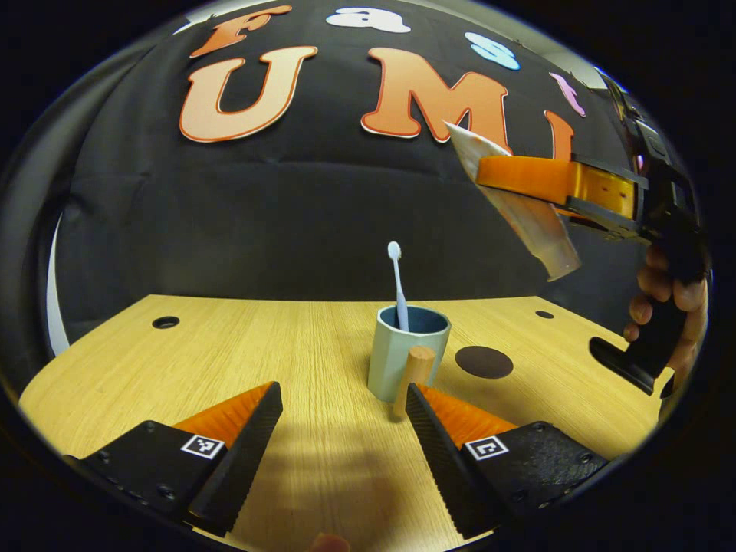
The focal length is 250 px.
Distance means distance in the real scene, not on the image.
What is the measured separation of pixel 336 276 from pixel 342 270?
20mm

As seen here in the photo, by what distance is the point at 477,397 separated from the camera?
0.844 feet

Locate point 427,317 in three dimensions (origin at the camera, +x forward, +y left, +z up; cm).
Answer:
(28.3, -7.2, -5.6)

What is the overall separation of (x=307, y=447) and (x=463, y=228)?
0.549 meters

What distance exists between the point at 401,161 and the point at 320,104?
21.2cm

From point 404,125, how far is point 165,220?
55.7 cm

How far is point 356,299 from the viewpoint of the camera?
0.546m

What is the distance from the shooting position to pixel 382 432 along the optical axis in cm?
20.0

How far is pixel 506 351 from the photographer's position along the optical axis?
14.61 inches

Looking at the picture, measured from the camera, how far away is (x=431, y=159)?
454 millimetres

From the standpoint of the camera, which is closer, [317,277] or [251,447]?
[251,447]

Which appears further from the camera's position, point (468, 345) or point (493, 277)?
point (493, 277)

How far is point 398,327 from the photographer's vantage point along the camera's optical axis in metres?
0.288

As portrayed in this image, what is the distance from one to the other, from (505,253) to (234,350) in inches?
26.20

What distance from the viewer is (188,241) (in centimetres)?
41.6

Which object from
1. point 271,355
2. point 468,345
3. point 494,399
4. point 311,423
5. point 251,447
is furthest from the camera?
point 468,345

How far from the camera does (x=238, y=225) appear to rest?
42.9 cm

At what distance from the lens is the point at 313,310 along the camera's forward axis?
0.486 metres

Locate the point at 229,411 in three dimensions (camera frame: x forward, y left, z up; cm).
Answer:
(9.0, 6.7, -7.7)

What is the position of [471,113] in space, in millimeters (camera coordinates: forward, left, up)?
(418, -259, 431)

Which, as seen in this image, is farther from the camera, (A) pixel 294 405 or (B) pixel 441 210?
(B) pixel 441 210

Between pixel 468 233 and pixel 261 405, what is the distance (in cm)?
56.2

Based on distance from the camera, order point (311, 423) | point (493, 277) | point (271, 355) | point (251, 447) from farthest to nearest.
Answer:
point (493, 277) → point (271, 355) → point (311, 423) → point (251, 447)
